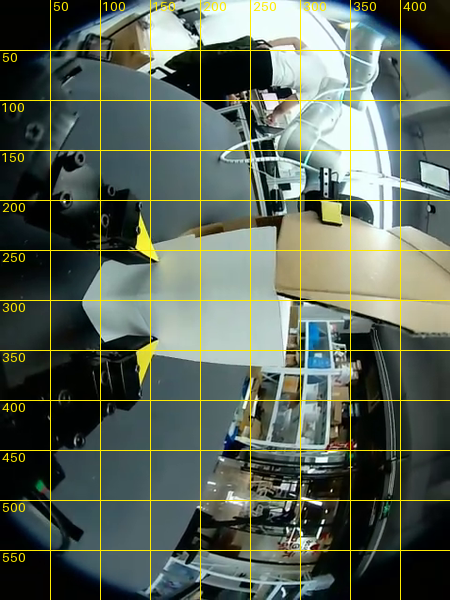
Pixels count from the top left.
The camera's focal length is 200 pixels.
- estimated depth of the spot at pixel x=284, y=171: 1266 millimetres
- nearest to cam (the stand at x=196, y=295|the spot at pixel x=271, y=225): the stand at x=196, y=295
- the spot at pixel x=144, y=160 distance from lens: 163 millimetres
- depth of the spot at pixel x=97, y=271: 128 millimetres
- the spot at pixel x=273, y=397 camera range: 2738 millimetres
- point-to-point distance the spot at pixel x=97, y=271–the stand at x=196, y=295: 99 millimetres
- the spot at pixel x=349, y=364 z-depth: 2635 millimetres
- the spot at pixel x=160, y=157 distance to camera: 186 millimetres
